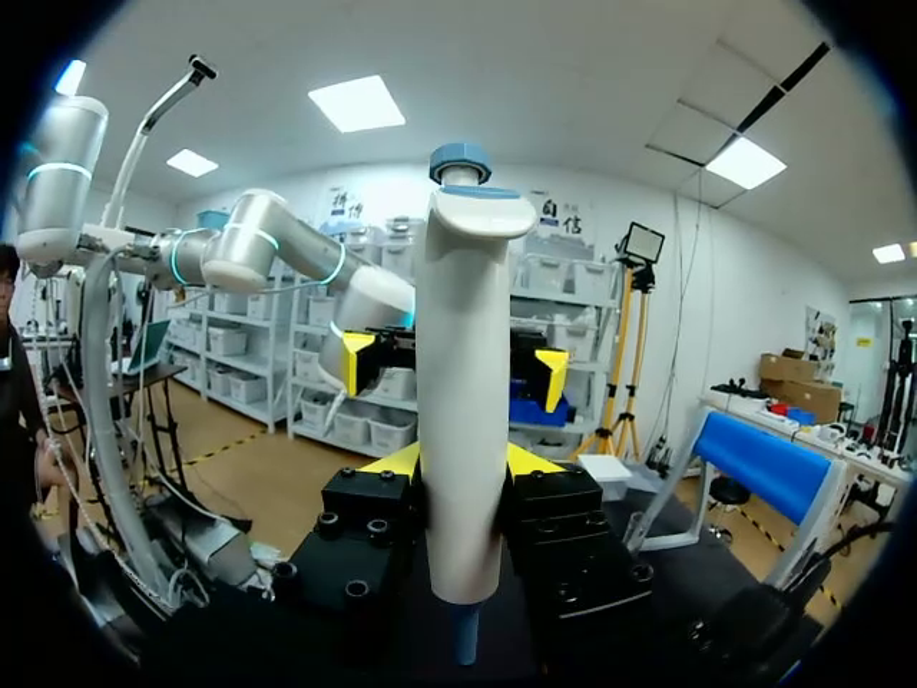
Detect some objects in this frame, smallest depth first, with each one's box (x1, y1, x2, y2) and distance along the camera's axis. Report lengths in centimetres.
1. white box: [579, 454, 632, 502], 55.7 cm
2. white storage bin: [549, 322, 596, 361], 177.1 cm
3. white storage bin: [572, 261, 615, 301], 181.9 cm
4. white storage bin: [526, 255, 570, 292], 187.8 cm
5. white storage bin: [381, 241, 414, 280], 199.5 cm
6. white storage bin: [368, 408, 417, 453], 199.5 cm
7. white storage bin: [374, 367, 416, 400], 200.9 cm
8. white storage bin: [332, 401, 378, 446], 203.8 cm
9. white storage bin: [308, 297, 335, 325], 213.6 cm
10. white storage bin: [301, 394, 332, 431], 214.9 cm
11. white storage bin: [208, 327, 248, 355], 225.4 cm
12. white storage bin: [212, 292, 249, 315], 227.6 cm
13. white storage bin: [231, 373, 267, 403], 229.7 cm
14. white storage bin: [208, 367, 234, 397], 229.8 cm

